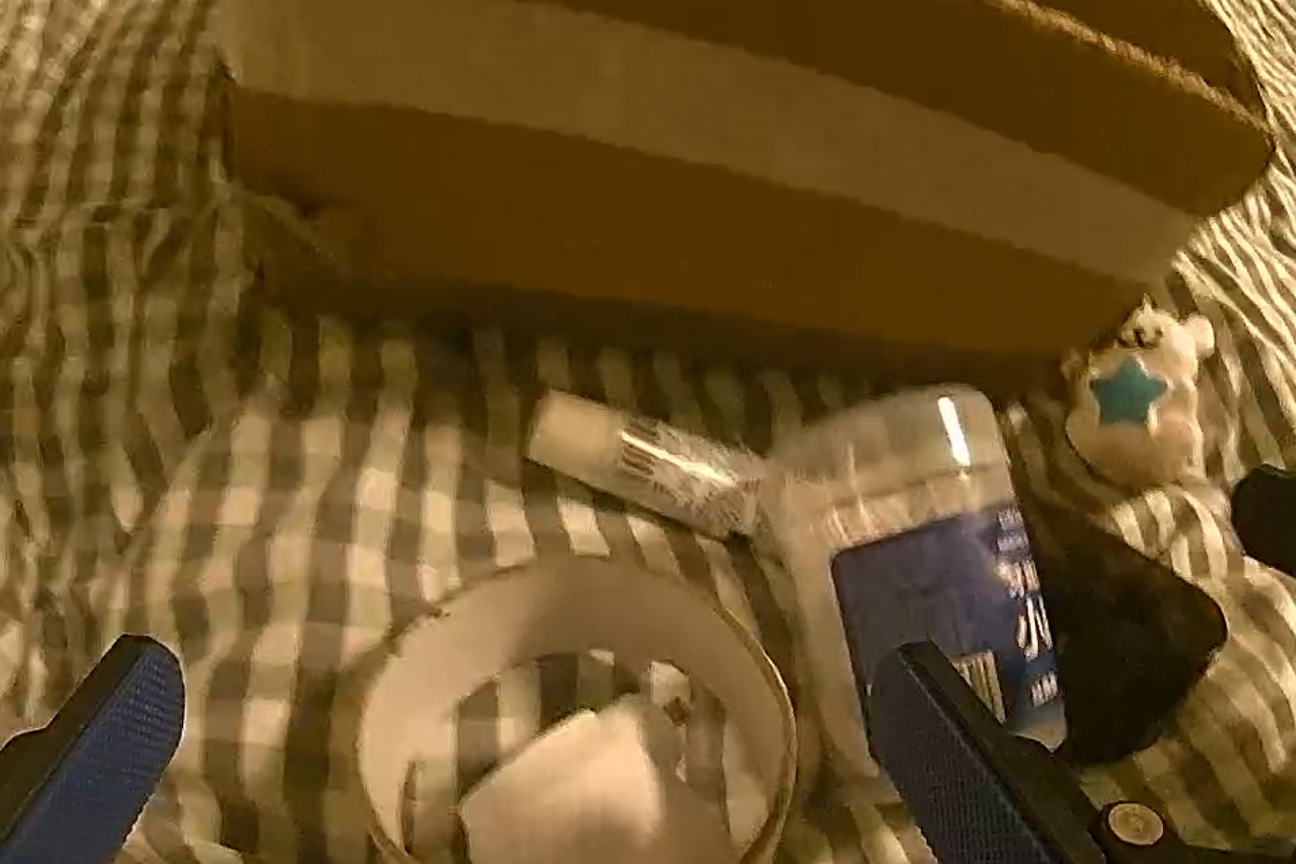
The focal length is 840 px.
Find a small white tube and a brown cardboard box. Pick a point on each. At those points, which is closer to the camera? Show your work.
Small white tube: at (696, 481), depth ≈ 21.8 cm
Brown cardboard box: at (621, 14), depth ≈ 15.3 cm
Compare the depths: 15.3 < 21.8
Answer: brown cardboard box
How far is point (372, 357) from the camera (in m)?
0.236
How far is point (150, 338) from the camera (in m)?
0.239
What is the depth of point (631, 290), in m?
0.227
